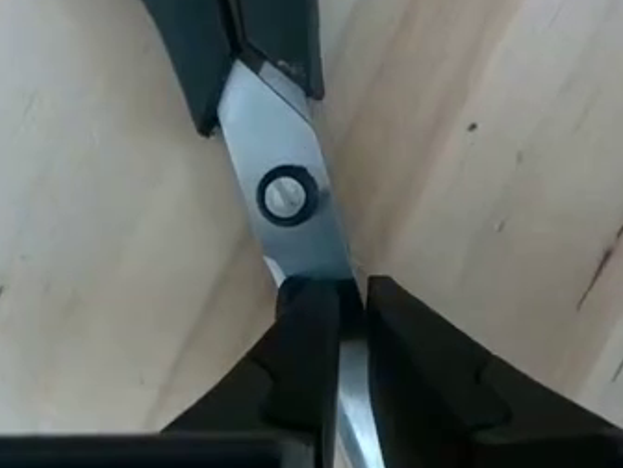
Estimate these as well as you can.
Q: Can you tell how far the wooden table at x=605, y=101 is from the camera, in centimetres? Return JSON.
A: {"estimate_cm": 8.8}
